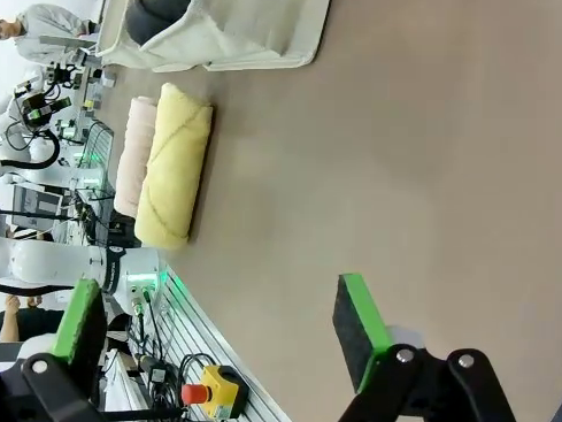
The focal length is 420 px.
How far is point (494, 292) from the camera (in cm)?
20.5
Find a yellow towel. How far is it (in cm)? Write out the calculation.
Pixel: (184, 119)
Opposite edges: (159, 248), (188, 96)
Size in the image = sqrt((188 - 159)**2 + (248 - 96)**2) = 155 px
Actual size ~ 21.3 cm
Depth = focal length * actual size / size in the image = 420 * 21.3 / 155 = 57.7 cm
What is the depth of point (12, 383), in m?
0.087
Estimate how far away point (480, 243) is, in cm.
21.9
